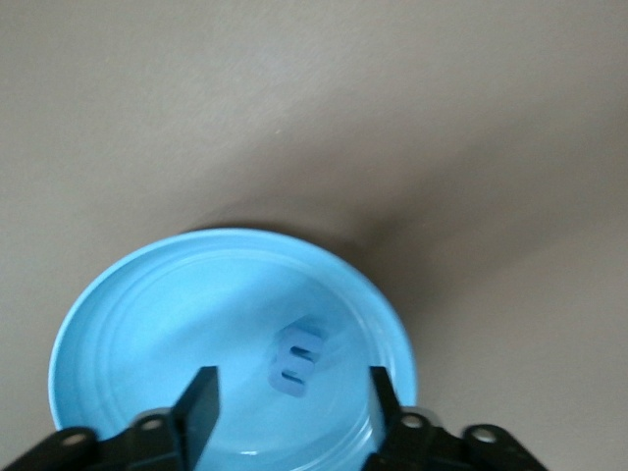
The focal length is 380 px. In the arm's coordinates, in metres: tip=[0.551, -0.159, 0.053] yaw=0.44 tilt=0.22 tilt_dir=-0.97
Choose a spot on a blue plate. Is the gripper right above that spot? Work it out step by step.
Blue plate: pixel (260, 304)
Going straight down, the gripper lands at: (295, 322)
Error right in the picture ≈ -0.019 m
Error up in the picture ≈ 0.012 m
Picture right, in the arm's axes = (cos(yaw), sin(yaw)) = (cos(0.44), sin(0.44)) = (0.905, 0.426)
Picture up, in the arm's axes = (-sin(yaw), cos(yaw)) = (-0.426, 0.905)
Move = error right × picture right + error up × picture up = -0.019 × (0.905, 0.426) + 0.012 × (-0.426, 0.905) = (-0.022, 0.003) m
New position = tip + move = (0.551, -0.159) + (-0.022, 0.003) = (0.529, -0.156) m
Length of the move = √((-0.022)² + 0.003²) = 0.022 m
Lined up (within 0.02 m)? 0.022 ≥ 0.02, so no
